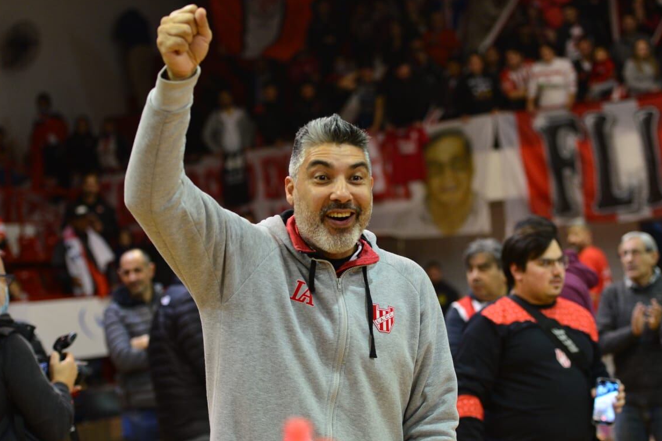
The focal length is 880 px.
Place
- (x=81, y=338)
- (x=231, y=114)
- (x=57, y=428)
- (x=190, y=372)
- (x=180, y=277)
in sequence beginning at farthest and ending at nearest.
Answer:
(x=231, y=114) → (x=81, y=338) → (x=190, y=372) → (x=57, y=428) → (x=180, y=277)

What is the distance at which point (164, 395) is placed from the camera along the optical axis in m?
4.95

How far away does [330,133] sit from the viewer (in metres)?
2.38

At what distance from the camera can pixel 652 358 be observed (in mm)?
5244

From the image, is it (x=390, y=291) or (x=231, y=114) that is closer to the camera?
(x=390, y=291)

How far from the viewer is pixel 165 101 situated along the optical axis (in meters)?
1.94

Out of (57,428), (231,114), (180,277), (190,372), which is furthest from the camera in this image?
(231,114)

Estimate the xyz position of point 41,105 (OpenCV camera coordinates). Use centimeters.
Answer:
(-485, -192, 1479)

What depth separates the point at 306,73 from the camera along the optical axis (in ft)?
47.5

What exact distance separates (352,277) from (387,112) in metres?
10.0

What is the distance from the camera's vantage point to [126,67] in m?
16.7

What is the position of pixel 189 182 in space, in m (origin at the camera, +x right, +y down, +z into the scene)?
(-0.34, -0.09, 2.13)

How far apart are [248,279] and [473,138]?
8.90 metres

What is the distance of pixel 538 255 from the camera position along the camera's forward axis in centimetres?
376

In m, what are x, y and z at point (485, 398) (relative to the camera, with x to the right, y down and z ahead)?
(0.64, 0.73, 3.61)

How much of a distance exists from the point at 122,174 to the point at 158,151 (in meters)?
12.1

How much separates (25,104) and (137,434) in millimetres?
10583

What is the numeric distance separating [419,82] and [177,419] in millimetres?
8003

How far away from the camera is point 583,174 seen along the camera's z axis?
10103 mm

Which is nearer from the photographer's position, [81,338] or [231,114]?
[81,338]

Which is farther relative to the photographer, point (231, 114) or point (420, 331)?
point (231, 114)

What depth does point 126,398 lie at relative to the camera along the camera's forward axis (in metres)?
5.89

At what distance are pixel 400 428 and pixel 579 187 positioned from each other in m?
8.27
